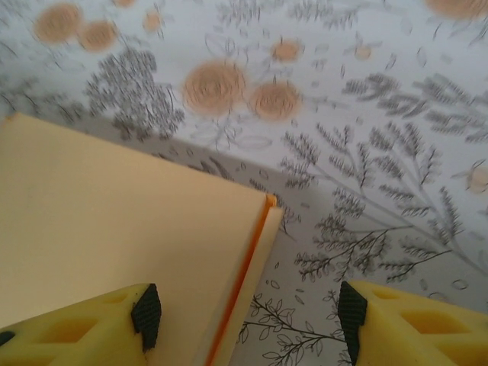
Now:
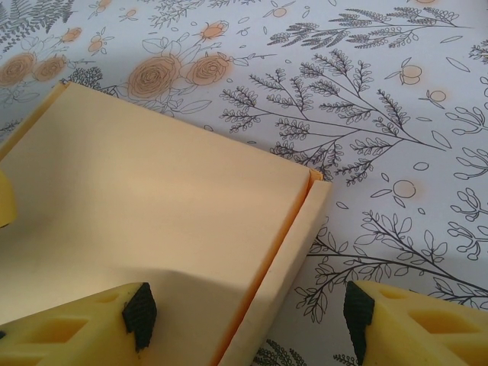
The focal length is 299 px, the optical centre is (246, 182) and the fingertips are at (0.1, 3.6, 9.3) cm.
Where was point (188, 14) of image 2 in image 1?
[261, 17]
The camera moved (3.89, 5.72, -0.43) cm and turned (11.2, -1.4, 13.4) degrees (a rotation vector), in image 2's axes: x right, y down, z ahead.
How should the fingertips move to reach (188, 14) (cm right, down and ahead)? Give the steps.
Same point in image 1: (261, 17)
Lens distortion: small
With the camera's turn undone = (261, 17) rotated by (-11.2, 1.4, -13.4) degrees = (238, 86)
Shift in y = 86 - 14 = 72 px
Pixels from centre = 86 - 182 = -96 px
Depth = (focal length * move down - pixels from centre * move ahead) / shift = (299 * 5.72 - (-96) * (-0.43)) / 72 = (1710.28 - 41.28) / 72 = 1669 / 72 = 23.2 cm
Right of the camera: about -4.5 cm
Down from the camera: about -13.2 cm
Offset = (right, down, depth) - fingertips = (-4.5, -13.2, 23.2) - (0.1, 3.6, 9.3) = (-4.6, -16.8, 13.9) cm
Would the fingertips close on that exact spot? no
